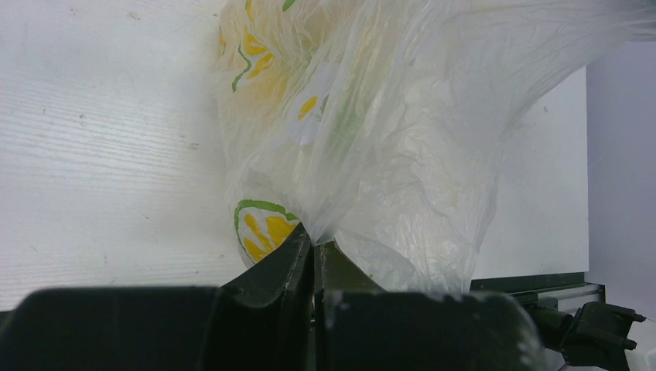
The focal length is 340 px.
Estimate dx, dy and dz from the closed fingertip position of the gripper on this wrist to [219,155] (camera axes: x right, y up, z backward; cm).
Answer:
(-9.6, 4.9, -16.8)

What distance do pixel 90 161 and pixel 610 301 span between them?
0.956 metres

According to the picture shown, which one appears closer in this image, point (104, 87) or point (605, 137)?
point (104, 87)

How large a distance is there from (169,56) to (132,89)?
0.045 metres

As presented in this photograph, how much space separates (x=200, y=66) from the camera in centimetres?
31.2

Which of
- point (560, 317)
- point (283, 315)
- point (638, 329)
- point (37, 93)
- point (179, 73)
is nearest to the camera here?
point (283, 315)

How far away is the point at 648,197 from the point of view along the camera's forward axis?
2.207ft

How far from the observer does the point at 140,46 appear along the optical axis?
0.286 m

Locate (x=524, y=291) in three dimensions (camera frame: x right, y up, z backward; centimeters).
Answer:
(34.7, -17.9, -58.2)

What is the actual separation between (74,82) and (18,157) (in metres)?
0.069

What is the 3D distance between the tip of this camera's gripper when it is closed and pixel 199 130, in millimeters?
208

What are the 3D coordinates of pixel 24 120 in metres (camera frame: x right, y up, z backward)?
(-0.223, 0.052, -0.245)

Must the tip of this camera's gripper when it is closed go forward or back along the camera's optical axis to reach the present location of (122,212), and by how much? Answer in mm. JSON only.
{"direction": "forward", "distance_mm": 126}

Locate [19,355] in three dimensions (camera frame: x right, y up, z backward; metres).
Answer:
(-0.027, -0.014, -0.029)

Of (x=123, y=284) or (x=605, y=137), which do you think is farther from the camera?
(x=605, y=137)

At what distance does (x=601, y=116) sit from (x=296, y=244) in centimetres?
91.4

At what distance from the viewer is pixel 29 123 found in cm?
24.6

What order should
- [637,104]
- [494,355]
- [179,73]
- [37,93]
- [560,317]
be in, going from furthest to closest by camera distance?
[637,104] → [560,317] → [179,73] → [37,93] → [494,355]

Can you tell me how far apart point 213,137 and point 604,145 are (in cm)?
84.2

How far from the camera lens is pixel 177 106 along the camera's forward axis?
300 mm

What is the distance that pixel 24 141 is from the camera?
244mm

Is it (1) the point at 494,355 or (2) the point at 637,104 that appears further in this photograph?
(2) the point at 637,104

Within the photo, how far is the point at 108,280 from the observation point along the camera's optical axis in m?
0.269

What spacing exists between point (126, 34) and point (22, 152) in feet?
0.405

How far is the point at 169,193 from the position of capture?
0.294m

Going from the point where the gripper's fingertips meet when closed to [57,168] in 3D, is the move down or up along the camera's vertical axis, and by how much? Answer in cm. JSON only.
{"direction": "up", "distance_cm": 3.3}

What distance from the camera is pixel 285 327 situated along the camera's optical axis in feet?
0.222
